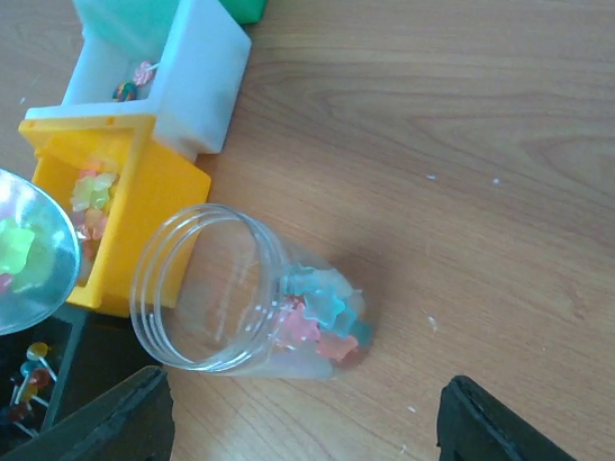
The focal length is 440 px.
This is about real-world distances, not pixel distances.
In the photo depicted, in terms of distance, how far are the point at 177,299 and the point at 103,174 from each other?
0.14m

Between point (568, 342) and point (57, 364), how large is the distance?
35.5cm

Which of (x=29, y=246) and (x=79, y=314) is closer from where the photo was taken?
(x=29, y=246)

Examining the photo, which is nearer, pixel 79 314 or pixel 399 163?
pixel 79 314

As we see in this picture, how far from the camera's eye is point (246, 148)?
0.33 meters

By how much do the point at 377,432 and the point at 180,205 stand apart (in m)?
0.19

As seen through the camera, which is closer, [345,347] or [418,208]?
[345,347]

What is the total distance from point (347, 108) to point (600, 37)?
0.485 ft

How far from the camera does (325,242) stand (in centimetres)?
27.8

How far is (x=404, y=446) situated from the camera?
222mm

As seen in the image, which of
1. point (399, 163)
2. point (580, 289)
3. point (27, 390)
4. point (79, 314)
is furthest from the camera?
point (27, 390)

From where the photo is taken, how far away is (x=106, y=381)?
9.93 inches

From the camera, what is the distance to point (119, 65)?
417mm

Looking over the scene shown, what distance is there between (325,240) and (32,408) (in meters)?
0.27

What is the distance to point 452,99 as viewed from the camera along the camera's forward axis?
0.887 ft

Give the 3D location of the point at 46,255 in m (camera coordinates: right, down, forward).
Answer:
(-0.086, 0.008, 0.143)

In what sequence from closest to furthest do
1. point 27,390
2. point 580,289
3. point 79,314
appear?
point 580,289 < point 79,314 < point 27,390

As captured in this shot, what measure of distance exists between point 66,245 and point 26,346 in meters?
0.28

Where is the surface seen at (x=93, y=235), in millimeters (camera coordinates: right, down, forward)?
(-178, 4, 363)

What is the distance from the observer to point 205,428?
27.4cm

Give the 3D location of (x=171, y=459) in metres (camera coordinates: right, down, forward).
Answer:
(-0.088, 0.147, 0.277)

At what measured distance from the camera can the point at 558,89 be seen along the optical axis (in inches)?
9.61

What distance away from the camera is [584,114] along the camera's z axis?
234 mm
